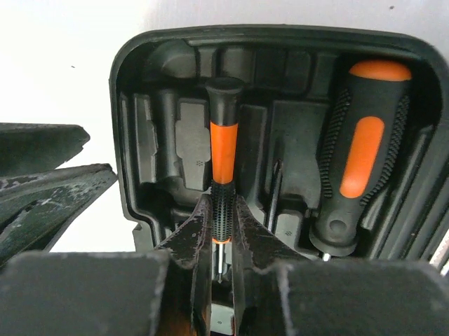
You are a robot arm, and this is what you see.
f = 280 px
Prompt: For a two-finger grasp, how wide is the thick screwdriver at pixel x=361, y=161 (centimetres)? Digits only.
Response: 3.0

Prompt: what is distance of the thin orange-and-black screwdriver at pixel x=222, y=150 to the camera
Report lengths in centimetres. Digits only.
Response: 11.9

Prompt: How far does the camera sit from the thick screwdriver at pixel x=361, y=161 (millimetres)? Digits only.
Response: 113

